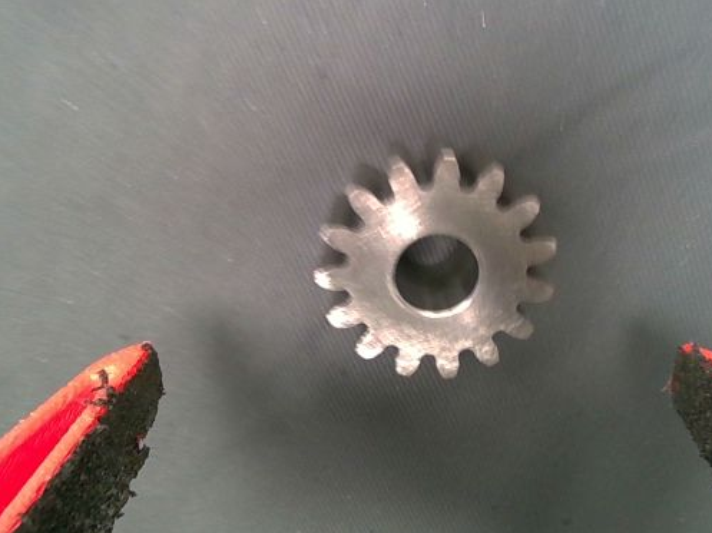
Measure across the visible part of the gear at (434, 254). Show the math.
Real span: about 4.1 cm
Opposite edges: (428, 355), (442, 150)
Span in the image = sqrt((442 - 428)^2 + (355 - 150)^2) = 205 px
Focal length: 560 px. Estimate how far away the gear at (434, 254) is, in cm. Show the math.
Distance = focal length * real span / span in the image = 560 * 4.1 / 205 = 11.2 cm
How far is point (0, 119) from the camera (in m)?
0.109
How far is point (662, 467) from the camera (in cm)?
13.2
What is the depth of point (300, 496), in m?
0.136
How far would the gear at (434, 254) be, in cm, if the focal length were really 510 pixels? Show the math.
Distance = focal length * real span / span in the image = 510 * 4.1 / 205 = 10.2 cm
